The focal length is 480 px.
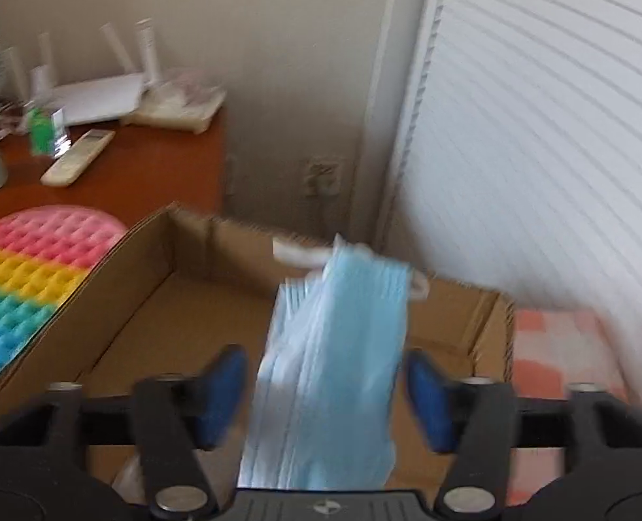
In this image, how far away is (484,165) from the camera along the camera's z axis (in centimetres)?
62.2

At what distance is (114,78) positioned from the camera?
2.331 ft

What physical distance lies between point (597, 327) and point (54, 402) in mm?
441

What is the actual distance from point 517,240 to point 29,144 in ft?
2.289

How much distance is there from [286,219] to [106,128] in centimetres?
45.8

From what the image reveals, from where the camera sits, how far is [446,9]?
0.695 meters

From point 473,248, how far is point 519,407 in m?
0.602

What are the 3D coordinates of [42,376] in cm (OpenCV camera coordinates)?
(-15.9, 6.8, 24.1)

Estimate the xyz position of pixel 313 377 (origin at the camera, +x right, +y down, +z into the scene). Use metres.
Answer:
(-0.002, 0.029, 0.117)

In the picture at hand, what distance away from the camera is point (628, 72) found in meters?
0.346

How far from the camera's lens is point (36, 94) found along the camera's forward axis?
21.92 inches

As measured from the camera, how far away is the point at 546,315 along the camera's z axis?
41.7 cm

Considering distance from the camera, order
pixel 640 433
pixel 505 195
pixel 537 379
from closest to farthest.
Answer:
pixel 640 433, pixel 537 379, pixel 505 195

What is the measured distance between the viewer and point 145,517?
0.055 m

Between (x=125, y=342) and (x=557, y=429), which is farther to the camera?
(x=125, y=342)

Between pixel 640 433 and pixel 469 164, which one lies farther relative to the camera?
pixel 469 164

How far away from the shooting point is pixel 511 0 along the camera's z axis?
51.3cm

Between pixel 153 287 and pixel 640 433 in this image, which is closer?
pixel 640 433

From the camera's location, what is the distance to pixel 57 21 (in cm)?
67.4

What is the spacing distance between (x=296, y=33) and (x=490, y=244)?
1.609 ft

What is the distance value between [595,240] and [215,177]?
45.6 cm

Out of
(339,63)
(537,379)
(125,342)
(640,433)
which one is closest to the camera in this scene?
(640,433)

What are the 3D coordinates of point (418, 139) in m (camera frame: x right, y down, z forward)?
(0.173, -0.213, 0.834)
